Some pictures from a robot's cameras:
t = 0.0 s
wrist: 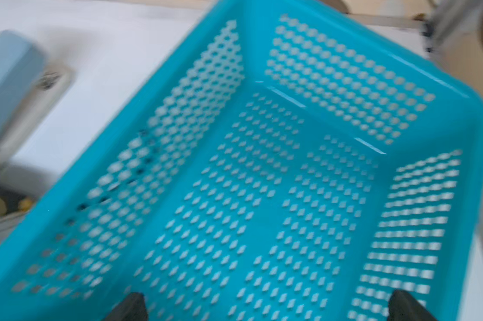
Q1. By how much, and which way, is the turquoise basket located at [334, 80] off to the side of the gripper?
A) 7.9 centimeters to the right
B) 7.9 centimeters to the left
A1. A) 7.9 centimeters to the right

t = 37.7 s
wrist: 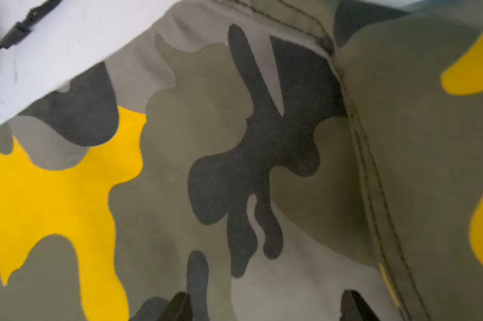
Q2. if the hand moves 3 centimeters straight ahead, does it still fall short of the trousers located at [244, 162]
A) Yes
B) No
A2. A) Yes

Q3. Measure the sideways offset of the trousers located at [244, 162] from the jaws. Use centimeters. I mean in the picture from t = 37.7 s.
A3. 0.7 centimeters to the left

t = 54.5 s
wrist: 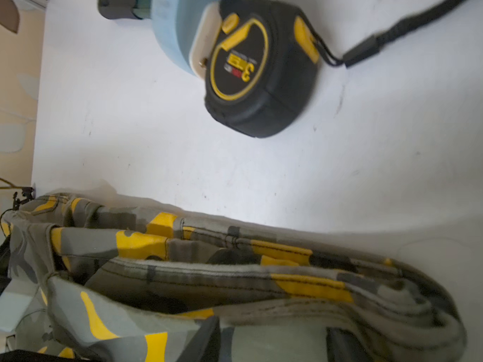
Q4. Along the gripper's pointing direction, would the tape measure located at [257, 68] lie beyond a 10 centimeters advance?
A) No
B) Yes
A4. A) No

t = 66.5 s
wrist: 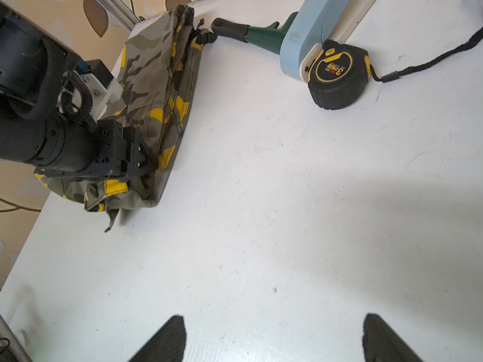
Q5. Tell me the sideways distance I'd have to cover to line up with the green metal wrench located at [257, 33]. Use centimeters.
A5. 1.7 centimeters to the left

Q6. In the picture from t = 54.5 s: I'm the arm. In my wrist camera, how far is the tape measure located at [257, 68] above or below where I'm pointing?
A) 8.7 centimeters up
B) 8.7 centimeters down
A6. A) 8.7 centimeters up

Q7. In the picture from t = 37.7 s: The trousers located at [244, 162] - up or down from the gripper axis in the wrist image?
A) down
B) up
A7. B) up

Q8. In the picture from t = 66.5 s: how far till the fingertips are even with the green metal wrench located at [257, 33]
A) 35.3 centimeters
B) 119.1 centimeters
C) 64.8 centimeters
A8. A) 35.3 centimeters

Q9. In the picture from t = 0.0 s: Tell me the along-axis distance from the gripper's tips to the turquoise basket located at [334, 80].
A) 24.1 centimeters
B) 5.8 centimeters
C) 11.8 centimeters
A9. A) 24.1 centimeters

